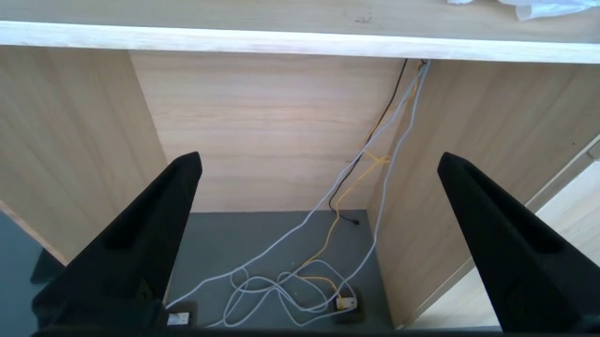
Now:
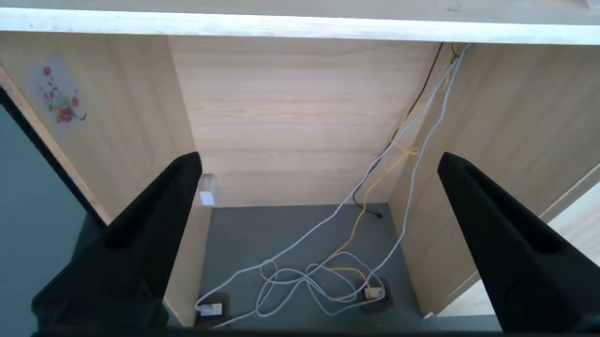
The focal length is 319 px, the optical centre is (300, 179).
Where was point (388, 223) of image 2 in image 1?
[365, 230]
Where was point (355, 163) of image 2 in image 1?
[329, 170]
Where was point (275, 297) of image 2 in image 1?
[243, 306]
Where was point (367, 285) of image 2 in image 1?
[338, 295]
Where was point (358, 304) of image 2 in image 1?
[329, 315]
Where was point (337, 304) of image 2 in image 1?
[308, 315]
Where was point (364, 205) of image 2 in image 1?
[337, 212]
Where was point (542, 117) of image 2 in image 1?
[498, 129]
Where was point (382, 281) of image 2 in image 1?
[355, 291]
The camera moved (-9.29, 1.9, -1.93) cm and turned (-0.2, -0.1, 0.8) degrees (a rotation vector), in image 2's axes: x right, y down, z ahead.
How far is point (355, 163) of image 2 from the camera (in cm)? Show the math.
In image 1: (329, 170)
Lens distortion: small
Corrected for the turn = (329, 170) rotated by (0.2, 0.1, -0.8) degrees = (329, 168)
Shift in x = 329 − 355 = -26 px
Pixels from centre = 329 − 300 = 29 px
Depth = (focal length × move right − pixels from centre × move ahead) / shift = (319 × (-9.29) − 29 × (-1.93)) / (-26) = (-2963.51 − (-55.97)) / (-26) = -2907.54 / (-26) = 111.8 cm
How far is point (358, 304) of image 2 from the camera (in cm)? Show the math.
In image 1: (329, 315)
Lens distortion: small
Corrected for the turn = (329, 315) rotated by (0.2, 0.1, -0.8) degrees = (331, 313)
Shift in x = 331 − 358 = -27 px
Pixels from centre = 331 − 300 = 31 px
Depth = (focal length × move right − pixels from centre × move ahead) / shift = (319 × (-9.29) − 31 × (-1.93)) / (-27) = (-2963.51 − (-59.83)) / (-27) = -2903.68 / (-27) = 107.5 cm
